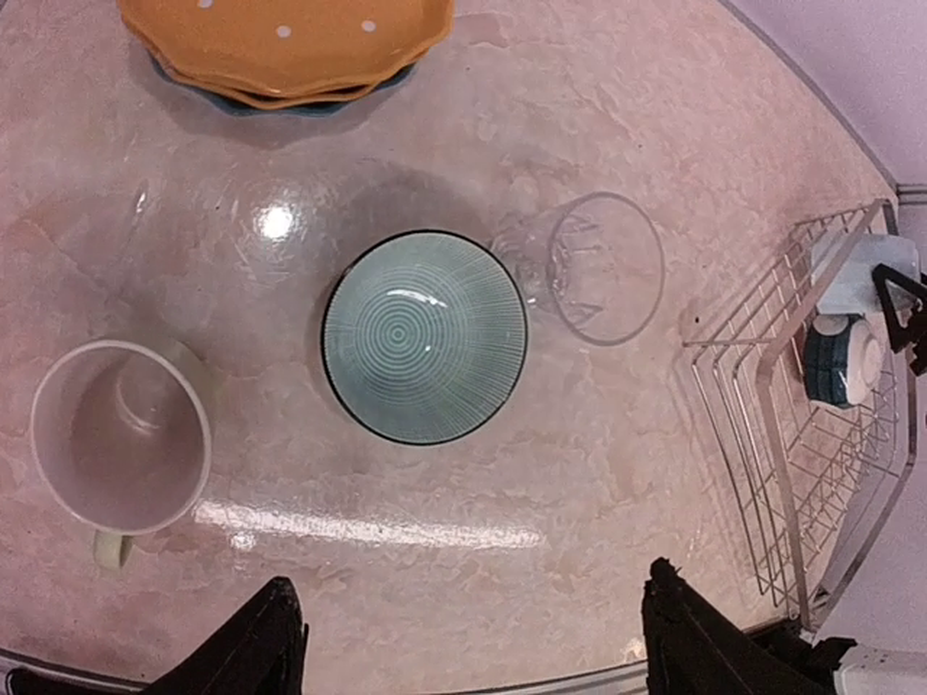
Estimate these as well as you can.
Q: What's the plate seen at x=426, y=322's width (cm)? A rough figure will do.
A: Close to 11 cm.
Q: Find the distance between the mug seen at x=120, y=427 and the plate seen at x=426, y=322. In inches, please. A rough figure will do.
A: About 8 in, straight-line.
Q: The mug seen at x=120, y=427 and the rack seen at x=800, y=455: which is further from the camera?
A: I'd go with the rack.
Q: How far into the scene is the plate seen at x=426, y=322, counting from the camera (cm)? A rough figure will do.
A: About 29 cm from the camera.
